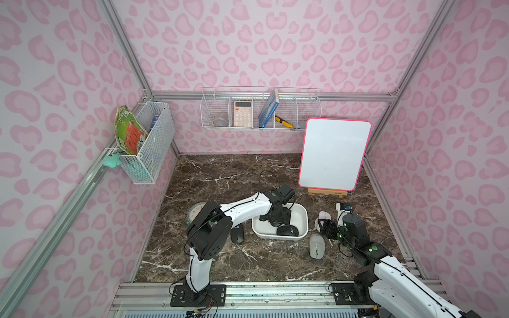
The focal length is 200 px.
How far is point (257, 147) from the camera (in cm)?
124.6
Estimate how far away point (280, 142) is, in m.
1.216
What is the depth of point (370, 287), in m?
0.629
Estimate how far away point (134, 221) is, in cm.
87.7
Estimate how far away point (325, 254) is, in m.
0.848
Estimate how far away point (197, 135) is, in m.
1.173
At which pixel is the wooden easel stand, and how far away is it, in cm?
(310, 191), 101.5 cm
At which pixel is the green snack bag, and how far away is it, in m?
(130, 133), 0.757 m
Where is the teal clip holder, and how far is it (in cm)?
(115, 162), 63.8 cm
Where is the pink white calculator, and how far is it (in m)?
(243, 115), 0.968 m
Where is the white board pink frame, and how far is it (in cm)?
(333, 153), 92.4 cm
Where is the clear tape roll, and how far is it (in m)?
(218, 122), 0.992 m
